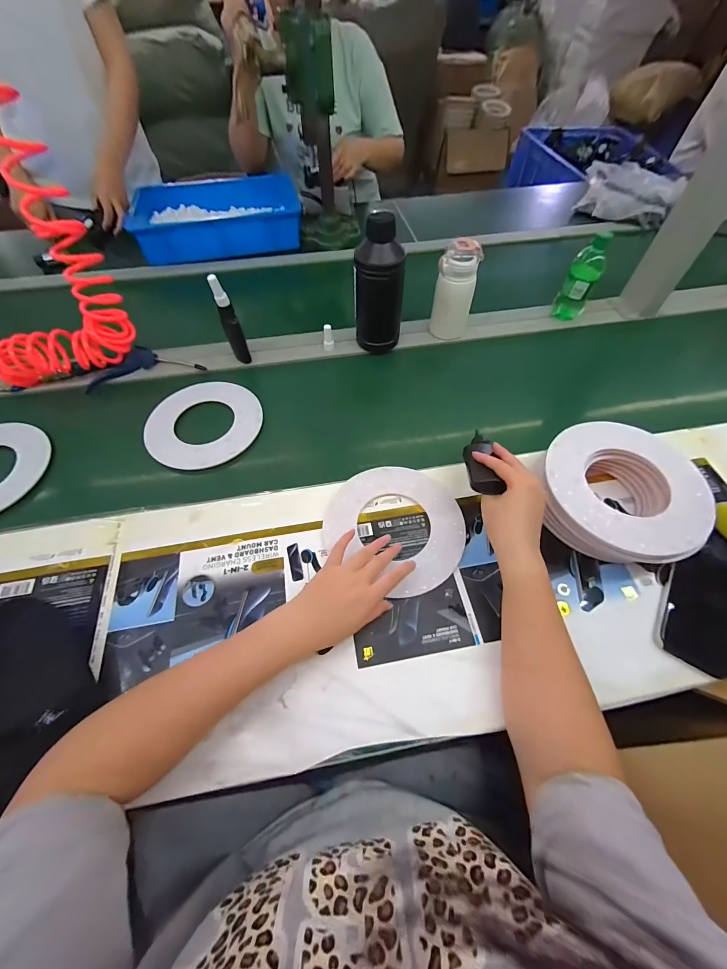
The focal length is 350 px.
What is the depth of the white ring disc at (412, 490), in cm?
50.1
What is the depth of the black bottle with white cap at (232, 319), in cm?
64.2
